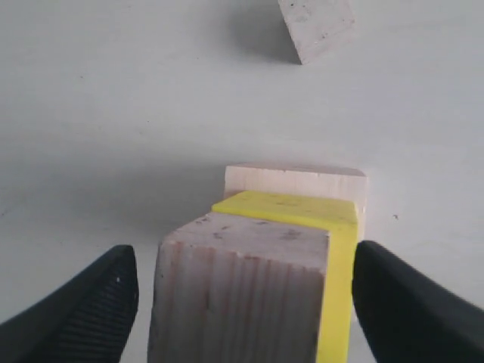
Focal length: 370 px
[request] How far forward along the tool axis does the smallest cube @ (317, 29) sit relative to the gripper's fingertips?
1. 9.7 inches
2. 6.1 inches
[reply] 2
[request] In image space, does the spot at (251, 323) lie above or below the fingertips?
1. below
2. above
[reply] 1
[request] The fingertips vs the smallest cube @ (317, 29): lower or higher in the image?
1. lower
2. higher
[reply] 1
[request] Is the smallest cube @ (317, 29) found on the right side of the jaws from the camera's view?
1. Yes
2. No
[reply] 1
